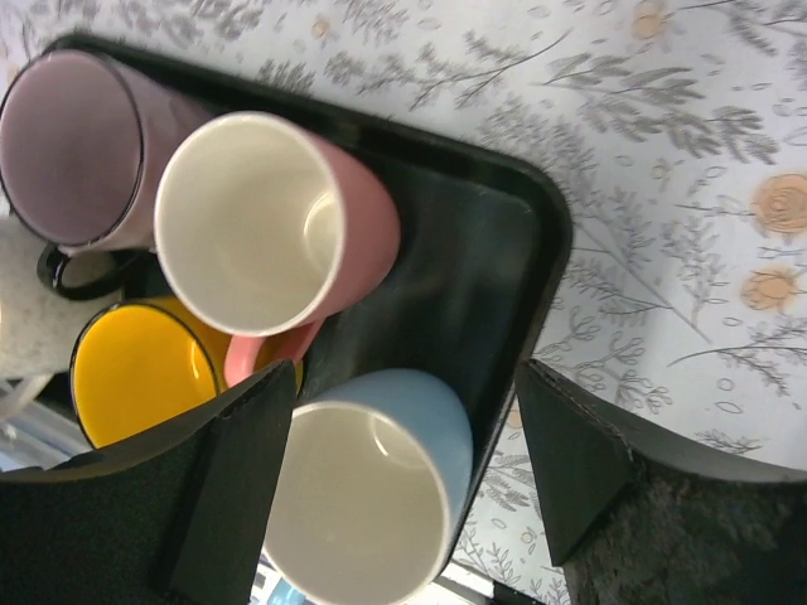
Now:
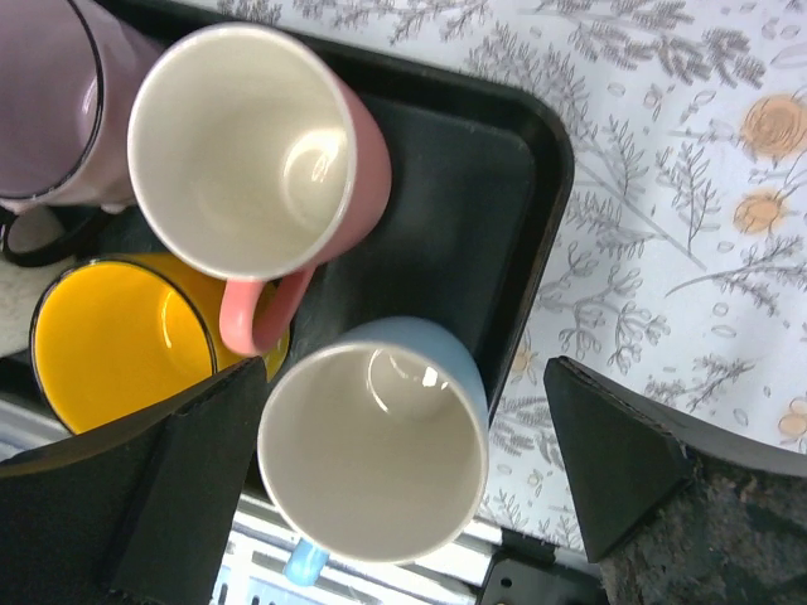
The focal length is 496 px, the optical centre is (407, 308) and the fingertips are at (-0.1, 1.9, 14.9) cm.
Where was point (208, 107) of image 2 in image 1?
[227, 177]
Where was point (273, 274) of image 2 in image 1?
[270, 334]
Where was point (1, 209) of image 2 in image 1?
[59, 253]
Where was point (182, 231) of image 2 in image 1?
[196, 288]
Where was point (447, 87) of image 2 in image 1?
[456, 154]
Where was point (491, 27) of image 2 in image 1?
[504, 97]
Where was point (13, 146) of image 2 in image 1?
[75, 196]
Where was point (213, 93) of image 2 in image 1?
[231, 166]
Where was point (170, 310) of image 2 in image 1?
[195, 349]
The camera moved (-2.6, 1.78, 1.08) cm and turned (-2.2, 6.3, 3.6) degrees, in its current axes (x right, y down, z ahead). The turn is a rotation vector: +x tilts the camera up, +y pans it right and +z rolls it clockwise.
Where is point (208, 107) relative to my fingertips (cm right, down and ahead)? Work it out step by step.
Match in image 1: (227, 177)
Lens distortion: small
With the camera's turn undone = (227, 177) rotated by (2.2, -6.3, -3.6) degrees = (151, 163)
Disparity in x = 151 - 208 = -57 px
Pixels from centre = 151 - 407 = -256 px
Depth = (focal length * move right - pixels from centre * move ahead) / disparity = (496 * (-2.6) - (-256) * 1.08) / (-57) = (-1289.6 - (-276.48)) / (-57) = -1013.12 / (-57) = 17.8 cm
Right of the camera = (x - centre x) * depth / focal length = (208 - 407) * 17.8 / 496 = -7.1 cm
Down from the camera = (y - centre y) * depth / focal length = (107 - 308) * 17.8 / 496 = -7.2 cm
From the fingertips = (right, down, depth) - fingertips = (-7.1, -7.2, 17.8) - (-0.1, 1.9, 14.9) = (-7.0, -9.1, 2.9) cm
Between the fingers? no
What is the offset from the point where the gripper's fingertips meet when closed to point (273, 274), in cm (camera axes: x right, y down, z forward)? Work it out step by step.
Match in image 1: (270, 334)
Lens distortion: small
With the camera's turn undone = (270, 334) rotated by (2.2, -6.3, -3.6) degrees = (211, 326)
Disparity in x = 211 - 273 = -62 px
Pixels from centre = 211 - 407 = -196 px
Depth = (focal length * move right - pixels from centre * move ahead) / disparity = (496 * (-2.6) - (-196) * 1.08) / (-62) = (-1289.6 - (-211.68)) / (-62) = -1077.92 / (-62) = 17.4 cm
Right of the camera = (x - centre x) * depth / focal length = (273 - 407) * 17.4 / 496 = -4.7 cm
Down from the camera = (y - centre y) * depth / focal length = (274 - 308) * 17.4 / 496 = -1.2 cm
From the fingertips = (right, down, depth) - fingertips = (-4.7, -1.2, 17.4) - (-0.1, 1.9, 14.9) = (-4.6, -3.1, 2.5) cm
Between the fingers? no
